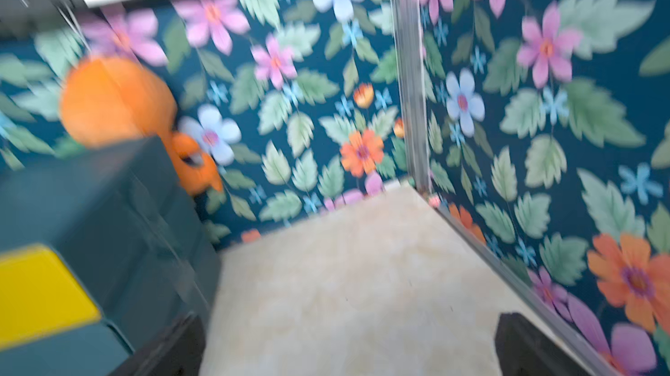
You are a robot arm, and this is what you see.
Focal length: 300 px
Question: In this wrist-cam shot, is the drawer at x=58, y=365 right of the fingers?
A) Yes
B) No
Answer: B) No

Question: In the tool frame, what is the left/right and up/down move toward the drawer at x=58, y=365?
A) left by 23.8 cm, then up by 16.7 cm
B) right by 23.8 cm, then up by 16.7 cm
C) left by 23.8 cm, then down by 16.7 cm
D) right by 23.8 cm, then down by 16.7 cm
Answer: C) left by 23.8 cm, then down by 16.7 cm

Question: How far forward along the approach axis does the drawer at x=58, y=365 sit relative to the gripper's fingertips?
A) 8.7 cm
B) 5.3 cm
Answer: A) 8.7 cm

